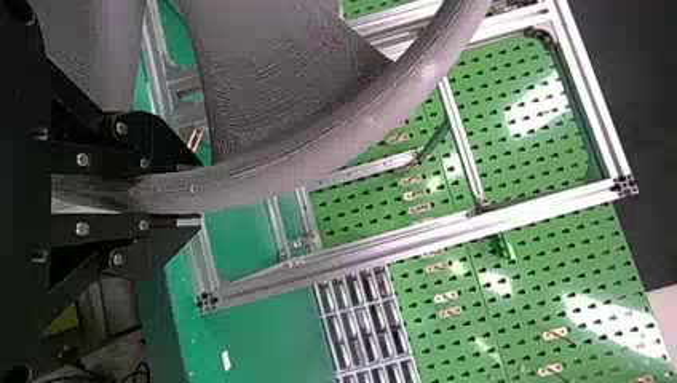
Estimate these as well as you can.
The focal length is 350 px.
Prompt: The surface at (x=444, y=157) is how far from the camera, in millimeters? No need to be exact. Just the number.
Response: 1175

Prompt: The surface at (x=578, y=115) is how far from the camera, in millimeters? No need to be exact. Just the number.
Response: 350

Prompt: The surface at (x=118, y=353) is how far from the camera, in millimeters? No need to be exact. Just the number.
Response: 890

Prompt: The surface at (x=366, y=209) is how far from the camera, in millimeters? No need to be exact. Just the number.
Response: 1171

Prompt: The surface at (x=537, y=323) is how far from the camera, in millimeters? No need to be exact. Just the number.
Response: 1101

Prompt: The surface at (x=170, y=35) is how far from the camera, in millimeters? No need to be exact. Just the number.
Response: 455

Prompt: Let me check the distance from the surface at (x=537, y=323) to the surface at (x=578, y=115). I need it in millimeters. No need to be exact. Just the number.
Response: 981

